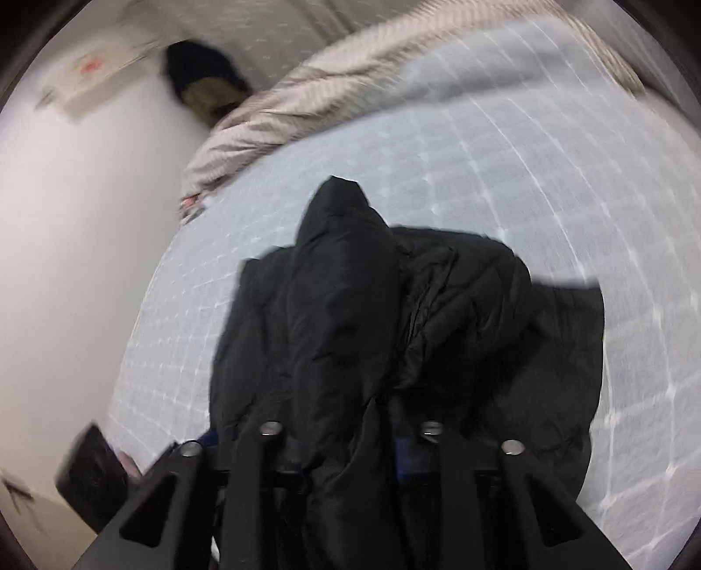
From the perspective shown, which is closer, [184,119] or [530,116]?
[530,116]

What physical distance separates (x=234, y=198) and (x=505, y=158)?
826 mm

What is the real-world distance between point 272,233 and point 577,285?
0.518 meters

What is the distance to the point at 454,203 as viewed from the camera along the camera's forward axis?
31.3cm

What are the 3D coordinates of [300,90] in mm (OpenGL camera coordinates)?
(-151, 650, -603)

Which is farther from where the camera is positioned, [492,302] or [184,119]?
[184,119]

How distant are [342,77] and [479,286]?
28.45 inches

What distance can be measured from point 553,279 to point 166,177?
1.934 meters

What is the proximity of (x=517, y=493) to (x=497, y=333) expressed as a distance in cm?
11.2

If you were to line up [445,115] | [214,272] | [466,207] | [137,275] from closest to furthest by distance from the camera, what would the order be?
1. [466,207]
2. [445,115]
3. [214,272]
4. [137,275]

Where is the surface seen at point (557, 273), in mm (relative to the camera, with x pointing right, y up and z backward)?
(199, 36, -206)

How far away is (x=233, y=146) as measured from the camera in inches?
30.53

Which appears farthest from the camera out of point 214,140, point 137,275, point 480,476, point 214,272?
point 137,275

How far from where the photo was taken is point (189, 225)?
1013 millimetres

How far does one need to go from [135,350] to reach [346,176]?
37.73 inches

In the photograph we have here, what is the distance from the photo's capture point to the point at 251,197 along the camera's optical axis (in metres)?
0.711

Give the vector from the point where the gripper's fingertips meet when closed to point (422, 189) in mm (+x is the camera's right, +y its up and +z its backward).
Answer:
(101, 211, -226)

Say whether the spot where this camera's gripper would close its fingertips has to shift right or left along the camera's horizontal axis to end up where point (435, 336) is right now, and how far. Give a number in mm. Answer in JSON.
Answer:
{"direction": "right", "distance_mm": 41}

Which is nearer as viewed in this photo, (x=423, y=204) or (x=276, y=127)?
(x=423, y=204)

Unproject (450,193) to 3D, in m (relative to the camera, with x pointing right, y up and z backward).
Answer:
(0.131, 0.156, -0.323)

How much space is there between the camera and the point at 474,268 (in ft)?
0.473

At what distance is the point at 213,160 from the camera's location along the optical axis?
2.699 feet

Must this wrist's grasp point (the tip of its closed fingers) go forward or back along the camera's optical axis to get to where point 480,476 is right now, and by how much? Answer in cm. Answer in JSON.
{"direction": "back", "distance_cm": 6.7}

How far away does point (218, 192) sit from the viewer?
91.4cm

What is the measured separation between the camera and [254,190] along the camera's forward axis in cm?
73.5

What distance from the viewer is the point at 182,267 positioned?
0.805 m

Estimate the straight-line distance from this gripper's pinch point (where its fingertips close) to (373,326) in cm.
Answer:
3.1
